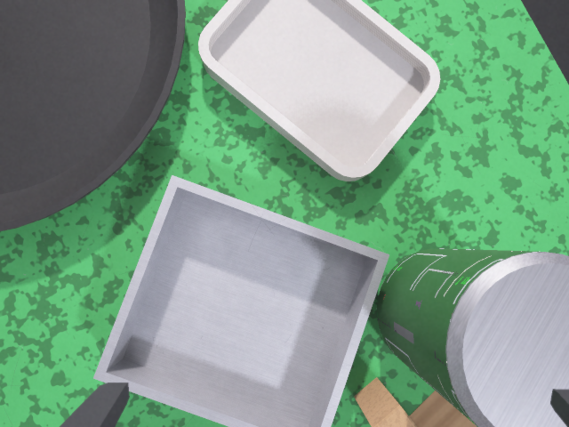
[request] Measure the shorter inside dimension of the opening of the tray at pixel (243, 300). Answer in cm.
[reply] Around 10.2 centimetres.
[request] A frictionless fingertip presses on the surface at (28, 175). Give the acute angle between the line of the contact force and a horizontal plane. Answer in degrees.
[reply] Around 90 degrees.
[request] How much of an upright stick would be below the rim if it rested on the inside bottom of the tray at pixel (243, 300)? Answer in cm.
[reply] Around 2.7 centimetres.
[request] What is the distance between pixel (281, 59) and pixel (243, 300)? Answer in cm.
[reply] Around 14.7 centimetres.
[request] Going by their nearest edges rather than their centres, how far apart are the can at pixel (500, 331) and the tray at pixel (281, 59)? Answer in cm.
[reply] Around 5.4 centimetres.
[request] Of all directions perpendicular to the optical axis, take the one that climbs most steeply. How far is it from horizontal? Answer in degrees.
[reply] Around 5 degrees.
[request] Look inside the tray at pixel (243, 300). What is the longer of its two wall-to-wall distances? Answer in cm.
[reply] Around 11.4 centimetres.
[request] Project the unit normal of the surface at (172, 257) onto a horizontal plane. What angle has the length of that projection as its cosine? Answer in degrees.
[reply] Around 90 degrees.
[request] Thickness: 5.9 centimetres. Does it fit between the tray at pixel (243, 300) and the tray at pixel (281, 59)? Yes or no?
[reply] No.
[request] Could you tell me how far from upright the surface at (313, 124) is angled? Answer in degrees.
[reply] Around 90 degrees.
